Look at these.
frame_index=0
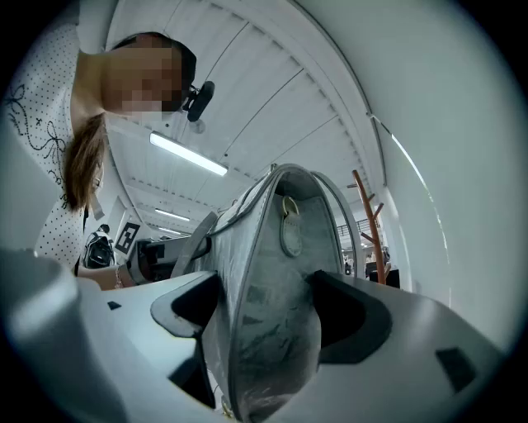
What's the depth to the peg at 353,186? 0.7 m
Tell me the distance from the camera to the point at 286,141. 1.7 m
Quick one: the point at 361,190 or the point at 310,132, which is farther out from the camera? The point at 310,132
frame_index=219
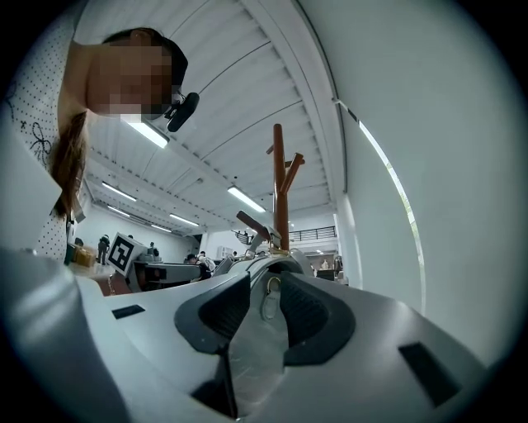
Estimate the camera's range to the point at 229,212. 4.1 m
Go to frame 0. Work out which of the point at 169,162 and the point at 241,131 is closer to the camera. The point at 241,131
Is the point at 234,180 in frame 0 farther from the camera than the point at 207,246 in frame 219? No
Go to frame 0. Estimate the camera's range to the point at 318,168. 2.2 m
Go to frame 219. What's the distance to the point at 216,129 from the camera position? 1.5 m
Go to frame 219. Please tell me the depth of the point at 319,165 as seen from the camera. 2.1 m
